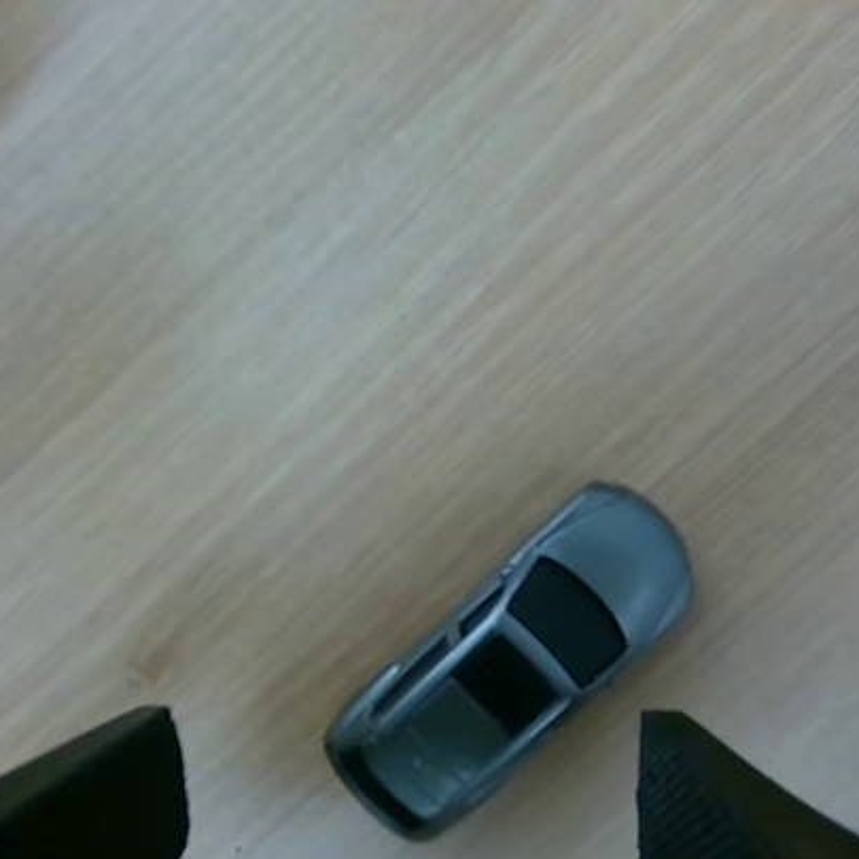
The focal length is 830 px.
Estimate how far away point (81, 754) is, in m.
0.094
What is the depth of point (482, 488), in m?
0.145
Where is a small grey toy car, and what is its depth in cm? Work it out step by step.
Location: (514, 654)
Opposite edges: (361, 800), (667, 522)
Apparent size = sqrt((667 - 361)**2 + (800 - 522)**2) = 413 px
True size ~ 6.5 cm
Distance = focal length * true size / apparent size = 830 * 6.5 / 413 = 13.1 cm
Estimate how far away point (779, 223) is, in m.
0.144
